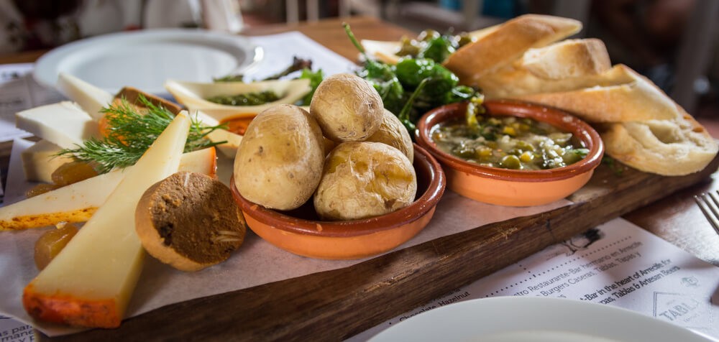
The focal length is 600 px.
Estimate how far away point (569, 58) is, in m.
0.425
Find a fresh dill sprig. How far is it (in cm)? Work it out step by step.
Location: (134, 135)
Endpoints: (57, 154), (223, 125)
Span in the image = sqrt((223 - 57)^2 + (154 - 125)^2) = 169 px
Actual span: about 9.9 cm
Depth = focal length * actual span / span in the image = 600 * 9.9 / 169 = 35.1 cm
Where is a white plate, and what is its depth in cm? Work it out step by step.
Location: (149, 59)
Endpoints: (37, 65), (261, 52)
Span in the image = sqrt((261 - 37)^2 + (65 - 52)^2) = 224 px
Actual span: about 22.1 cm
Depth = focal length * actual span / span in the image = 600 * 22.1 / 224 = 59.2 cm
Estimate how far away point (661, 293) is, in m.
0.316
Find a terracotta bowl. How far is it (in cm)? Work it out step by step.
Location: (349, 233)
Endpoints: (256, 233), (435, 205)
Span in the image = sqrt((435 - 256)^2 + (233 - 205)^2) = 181 px
Actual span: about 8.9 cm
Depth = focal length * actual span / span in the image = 600 * 8.9 / 181 = 29.5 cm
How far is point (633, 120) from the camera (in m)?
0.397
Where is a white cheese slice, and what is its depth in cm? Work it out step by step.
Location: (105, 248)
Endpoints: (57, 321), (187, 116)
Span in the image = sqrt((187 - 57)^2 + (321 - 116)^2) = 243 px
Actual span: about 11.2 cm
Depth = focal length * actual span / span in the image = 600 * 11.2 / 243 = 27.7 cm
